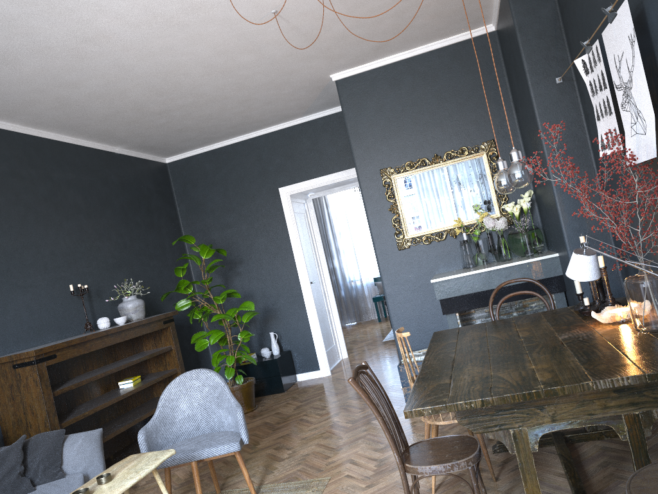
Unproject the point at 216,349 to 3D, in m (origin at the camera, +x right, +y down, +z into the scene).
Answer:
(-1.39, 1.15, 7.05)

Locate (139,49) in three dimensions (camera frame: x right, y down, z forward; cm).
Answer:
(-129, -140, 387)

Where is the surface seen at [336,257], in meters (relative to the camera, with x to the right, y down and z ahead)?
(0.15, 0.03, 11.31)

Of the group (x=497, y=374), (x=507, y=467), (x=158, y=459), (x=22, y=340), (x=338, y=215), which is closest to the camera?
(x=497, y=374)

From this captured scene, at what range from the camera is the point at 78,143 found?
5501mm

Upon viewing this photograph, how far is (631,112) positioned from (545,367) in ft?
4.06

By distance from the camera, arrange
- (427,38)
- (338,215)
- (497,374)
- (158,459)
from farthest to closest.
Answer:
(338,215), (427,38), (158,459), (497,374)

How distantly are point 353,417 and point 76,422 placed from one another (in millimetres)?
2253

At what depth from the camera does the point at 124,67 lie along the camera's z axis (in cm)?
411

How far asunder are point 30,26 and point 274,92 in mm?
2505

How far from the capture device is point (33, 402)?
12.8 feet

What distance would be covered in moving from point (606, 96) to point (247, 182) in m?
4.63

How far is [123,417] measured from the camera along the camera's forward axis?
5.05 metres

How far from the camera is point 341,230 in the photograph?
445 inches

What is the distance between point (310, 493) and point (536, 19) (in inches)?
134

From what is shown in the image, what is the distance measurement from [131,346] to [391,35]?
3724 mm

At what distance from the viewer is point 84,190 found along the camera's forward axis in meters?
5.45

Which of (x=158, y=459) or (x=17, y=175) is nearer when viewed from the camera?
(x=158, y=459)

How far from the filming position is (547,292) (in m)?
3.62

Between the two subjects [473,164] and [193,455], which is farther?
[473,164]

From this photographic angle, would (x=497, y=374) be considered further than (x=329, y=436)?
No

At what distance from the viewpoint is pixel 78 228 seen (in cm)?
524

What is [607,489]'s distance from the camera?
262 centimetres
